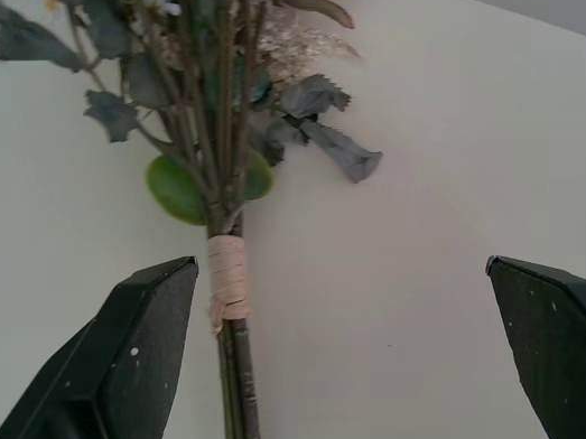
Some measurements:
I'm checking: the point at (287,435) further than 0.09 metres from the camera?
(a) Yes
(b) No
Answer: (a)
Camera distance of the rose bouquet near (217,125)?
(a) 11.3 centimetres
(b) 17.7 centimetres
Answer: (b)
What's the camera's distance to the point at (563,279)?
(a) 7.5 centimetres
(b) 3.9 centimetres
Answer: (a)
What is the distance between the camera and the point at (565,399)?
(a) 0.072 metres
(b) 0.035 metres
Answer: (a)
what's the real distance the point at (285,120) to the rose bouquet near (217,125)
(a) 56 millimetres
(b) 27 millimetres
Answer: (a)
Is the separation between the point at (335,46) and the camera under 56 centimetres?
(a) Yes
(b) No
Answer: (a)
